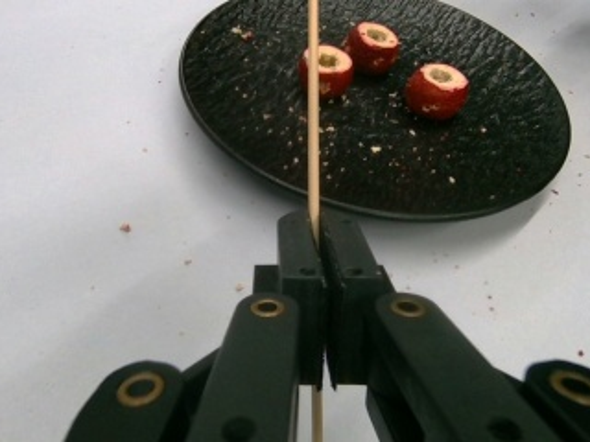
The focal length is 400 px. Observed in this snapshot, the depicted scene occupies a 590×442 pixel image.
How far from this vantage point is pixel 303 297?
7.8 centimetres

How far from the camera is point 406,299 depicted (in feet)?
0.242

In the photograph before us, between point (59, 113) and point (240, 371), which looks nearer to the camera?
point (240, 371)

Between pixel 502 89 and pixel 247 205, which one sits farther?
pixel 502 89

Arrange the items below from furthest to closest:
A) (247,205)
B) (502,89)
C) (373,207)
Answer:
(502,89) > (247,205) > (373,207)

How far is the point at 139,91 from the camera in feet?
0.731

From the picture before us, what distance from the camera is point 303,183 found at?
16.8cm

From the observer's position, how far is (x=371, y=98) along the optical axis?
22.9cm

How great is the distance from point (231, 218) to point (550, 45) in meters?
0.289

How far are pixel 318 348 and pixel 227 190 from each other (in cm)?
12.0

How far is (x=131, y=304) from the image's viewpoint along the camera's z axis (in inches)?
5.85

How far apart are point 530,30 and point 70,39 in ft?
1.102

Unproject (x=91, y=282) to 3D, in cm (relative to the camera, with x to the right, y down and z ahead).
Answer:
(-8.0, 2.4, 15.2)

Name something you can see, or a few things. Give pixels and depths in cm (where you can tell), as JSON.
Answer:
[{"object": "thin wooden skewer", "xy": [312, 111]}, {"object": "round black plate", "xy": [472, 157], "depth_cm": 20.3}]

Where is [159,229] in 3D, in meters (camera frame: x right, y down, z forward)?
(-0.059, 0.004, 0.170)

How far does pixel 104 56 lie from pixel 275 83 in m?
0.110

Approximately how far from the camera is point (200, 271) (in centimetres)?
16.1

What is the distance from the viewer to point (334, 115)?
0.707ft
